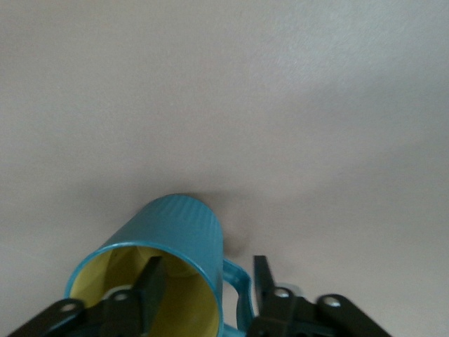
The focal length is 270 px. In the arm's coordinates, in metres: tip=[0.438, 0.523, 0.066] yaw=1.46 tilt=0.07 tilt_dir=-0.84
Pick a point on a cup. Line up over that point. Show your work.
Cup: at (179, 238)
Going straight down, the gripper lands at: (215, 231)
Gap right in the image: about -0.012 m
Gap up in the image: about 0.028 m, after correcting for the viewing angle (in raw pixels, the point is below the landing spot)
Image right, in the arm's axes = (cos(yaw), sin(yaw)) = (cos(1.46), sin(1.46)) = (0.111, 0.994)
Image up, in the arm's axes = (-sin(yaw), cos(yaw)) = (-0.994, 0.111)
Move = gap right * image right + gap up * image up = -0.012 * (0.111, 0.994) + 0.028 * (-0.994, 0.111) = (-0.029, -0.009) m
Goal = tip + move = (0.438, 0.523) + (-0.029, -0.009) = (0.409, 0.514) m
Length of the move = sqrt((-0.029)^2 + (-0.009)^2) = 0.030 m
Lined up already (within 0.02 m)? 0.030 >= 0.02, so no
